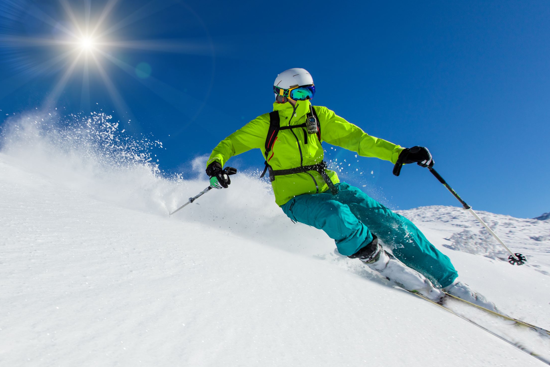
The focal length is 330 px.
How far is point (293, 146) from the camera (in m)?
1.797
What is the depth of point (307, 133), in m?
1.830
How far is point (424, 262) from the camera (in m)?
1.525
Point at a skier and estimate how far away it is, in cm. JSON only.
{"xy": [334, 196], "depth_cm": 173.9}
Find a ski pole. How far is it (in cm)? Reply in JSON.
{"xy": [512, 256], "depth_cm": 165.6}
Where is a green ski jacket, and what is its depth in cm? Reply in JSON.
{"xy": [300, 151], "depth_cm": 178.3}
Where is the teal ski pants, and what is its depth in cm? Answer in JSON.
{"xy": [368, 220], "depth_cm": 166.6}
